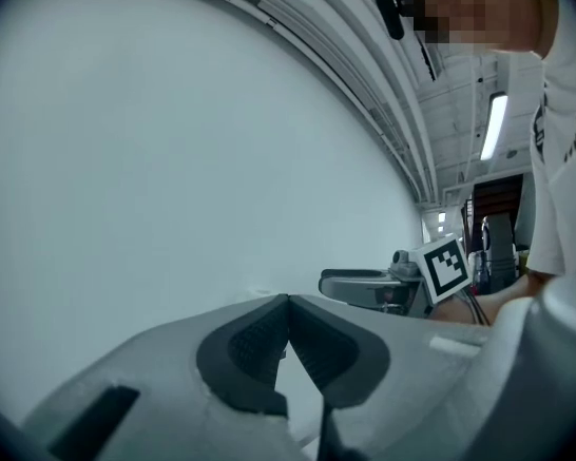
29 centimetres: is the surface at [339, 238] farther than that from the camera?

Yes.

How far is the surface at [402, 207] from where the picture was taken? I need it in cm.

About 171.0 centimetres.

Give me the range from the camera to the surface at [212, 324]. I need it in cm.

Estimated at 6.6 centimetres.

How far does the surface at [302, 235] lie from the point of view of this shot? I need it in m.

It's about 0.552 metres away.

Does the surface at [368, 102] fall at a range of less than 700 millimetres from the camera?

No.

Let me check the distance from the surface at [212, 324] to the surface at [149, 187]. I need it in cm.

Roughly 36.3 centimetres in a straight line.

